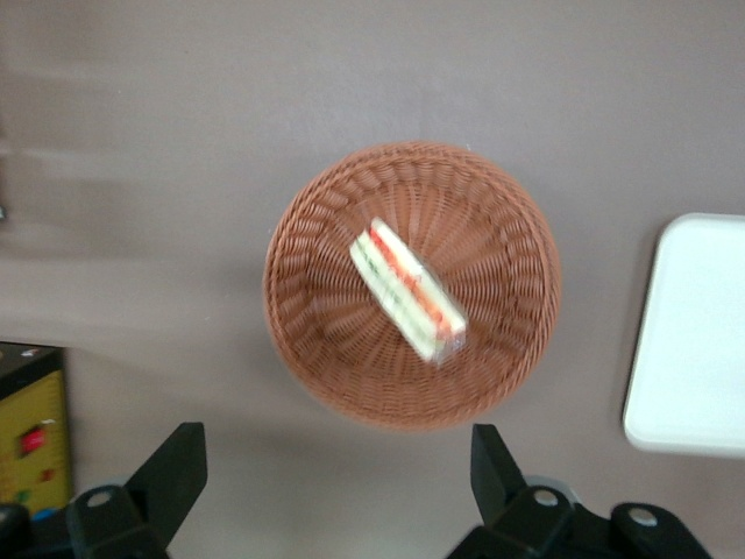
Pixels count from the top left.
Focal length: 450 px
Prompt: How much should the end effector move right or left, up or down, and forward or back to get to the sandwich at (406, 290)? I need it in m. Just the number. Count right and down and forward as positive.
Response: 0.041, -0.008, 0.243

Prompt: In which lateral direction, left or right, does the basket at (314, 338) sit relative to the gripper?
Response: left

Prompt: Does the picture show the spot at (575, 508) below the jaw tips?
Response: yes

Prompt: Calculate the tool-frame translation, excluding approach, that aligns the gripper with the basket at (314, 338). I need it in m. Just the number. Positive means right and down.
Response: -0.052, 0.059

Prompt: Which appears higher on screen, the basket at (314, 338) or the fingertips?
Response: the basket at (314, 338)

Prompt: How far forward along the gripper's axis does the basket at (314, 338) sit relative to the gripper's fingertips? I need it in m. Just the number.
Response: 0.323

